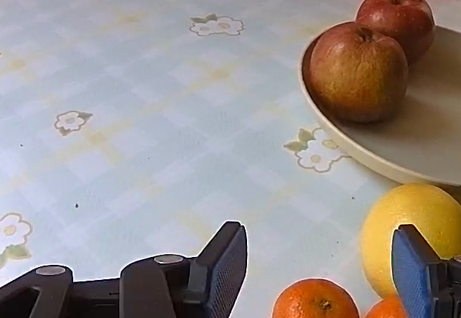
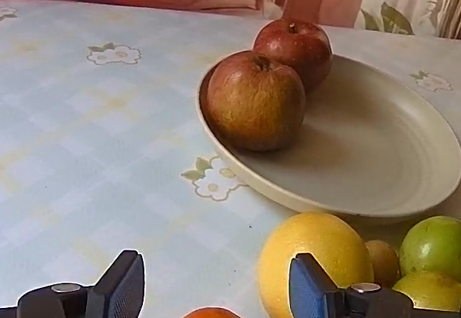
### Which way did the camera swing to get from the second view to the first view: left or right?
Left

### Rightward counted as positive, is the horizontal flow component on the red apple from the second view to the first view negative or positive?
Positive

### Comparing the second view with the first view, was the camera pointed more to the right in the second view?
Yes

